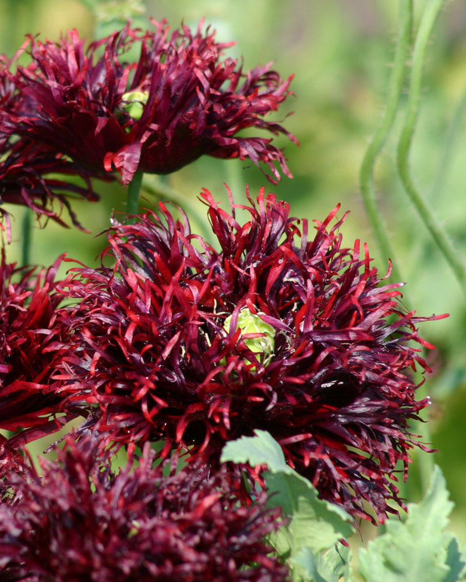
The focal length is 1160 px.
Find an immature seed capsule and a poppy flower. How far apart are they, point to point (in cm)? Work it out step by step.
Immature seed capsule: pixel (254, 328), depth ~ 31.7 cm
Poppy flower: pixel (251, 347), depth ~ 31.7 cm
Gap across the image ~ 0.5 cm
Depth gap = 31.7 - 31.7 = 0.0 cm
Straight-line distance = sqrt(gap across the image**2 + depth gap**2) = sqrt(0.5**2 + 0.0**2) = 0.5 cm
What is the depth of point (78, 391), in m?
0.30
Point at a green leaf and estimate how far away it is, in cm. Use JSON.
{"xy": [292, 497], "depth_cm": 27.8}
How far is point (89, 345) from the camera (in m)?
0.31
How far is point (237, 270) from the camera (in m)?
0.33
